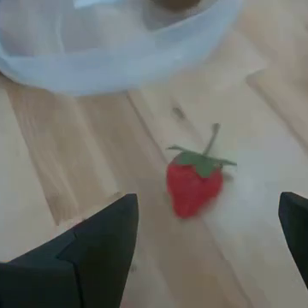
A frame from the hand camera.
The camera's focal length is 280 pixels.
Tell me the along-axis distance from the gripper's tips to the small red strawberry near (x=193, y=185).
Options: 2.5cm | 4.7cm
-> 4.7cm
